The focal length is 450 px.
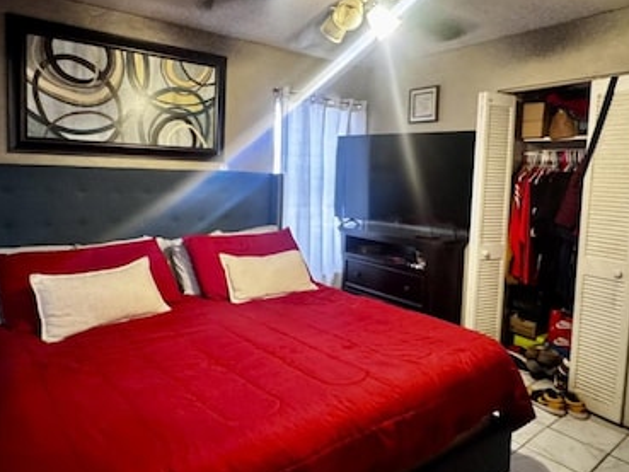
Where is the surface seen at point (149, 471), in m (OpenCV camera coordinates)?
(-0.41, 0.57, 1.12)

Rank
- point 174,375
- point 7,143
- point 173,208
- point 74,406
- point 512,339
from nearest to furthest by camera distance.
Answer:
point 74,406
point 174,375
point 7,143
point 173,208
point 512,339

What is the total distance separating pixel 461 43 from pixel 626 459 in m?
2.75

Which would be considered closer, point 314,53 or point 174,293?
point 174,293

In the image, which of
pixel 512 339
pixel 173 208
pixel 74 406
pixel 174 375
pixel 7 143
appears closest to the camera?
pixel 74 406

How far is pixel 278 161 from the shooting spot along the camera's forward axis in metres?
3.56

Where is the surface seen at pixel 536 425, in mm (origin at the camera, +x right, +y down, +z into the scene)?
(1247, 1066, 2690)

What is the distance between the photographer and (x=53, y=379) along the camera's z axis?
59.7 inches

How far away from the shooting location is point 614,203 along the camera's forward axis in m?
2.66

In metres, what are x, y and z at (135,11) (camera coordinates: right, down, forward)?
(-1.13, -1.42, 2.67)

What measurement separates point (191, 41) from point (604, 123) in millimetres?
2643

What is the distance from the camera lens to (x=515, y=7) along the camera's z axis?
8.52ft

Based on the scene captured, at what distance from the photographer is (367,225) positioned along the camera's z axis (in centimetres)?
396

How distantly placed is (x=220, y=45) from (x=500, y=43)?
1999 mm

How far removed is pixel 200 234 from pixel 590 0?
2732mm

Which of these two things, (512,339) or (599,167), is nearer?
(599,167)

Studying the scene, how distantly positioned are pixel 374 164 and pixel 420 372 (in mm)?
2333

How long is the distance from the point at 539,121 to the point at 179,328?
2.77 m

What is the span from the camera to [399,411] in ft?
5.14

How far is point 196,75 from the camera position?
3.02m

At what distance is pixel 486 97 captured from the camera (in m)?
3.08

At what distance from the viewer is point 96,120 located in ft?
8.71
